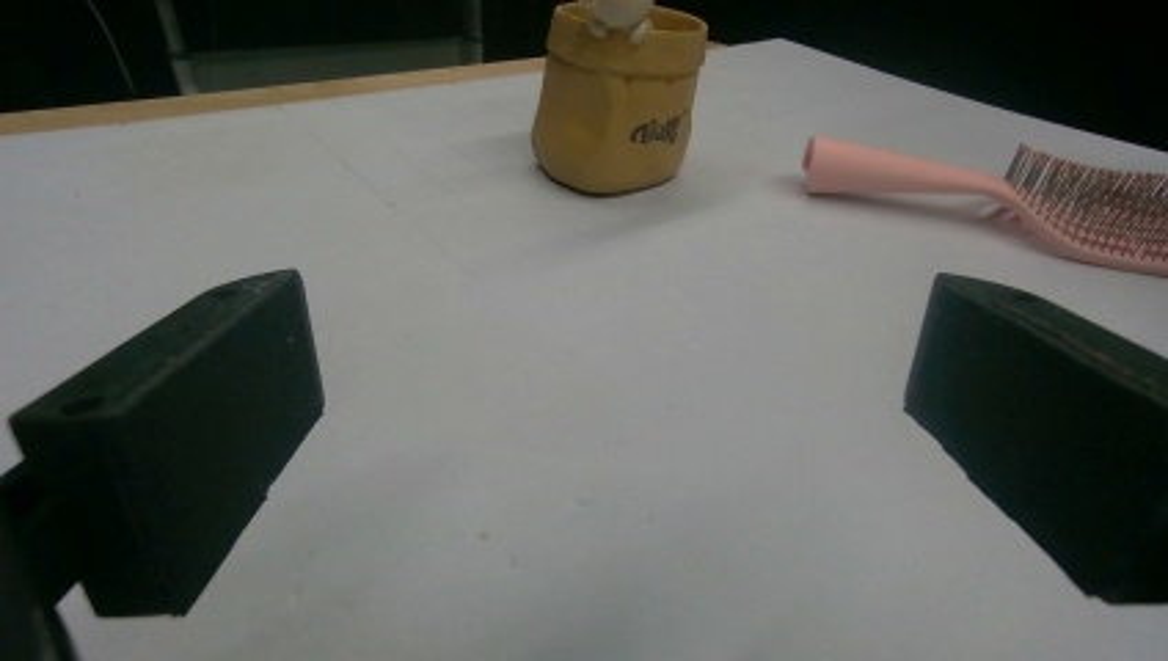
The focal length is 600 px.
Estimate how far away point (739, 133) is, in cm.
40.3
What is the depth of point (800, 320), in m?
0.24
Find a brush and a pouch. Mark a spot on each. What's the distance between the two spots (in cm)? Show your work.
Brush: at (993, 188), depth ≈ 30.4 cm
Pouch: at (615, 117), depth ≈ 27.9 cm
Gap across the image ≈ 19.6 cm
Depth gap = 30.4 − 27.9 = 2.5 cm
Straight-line distance = √(gap across the image² + depth gap²) = √(19.6² + 2.5²) = 19.8 cm
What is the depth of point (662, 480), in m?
0.17
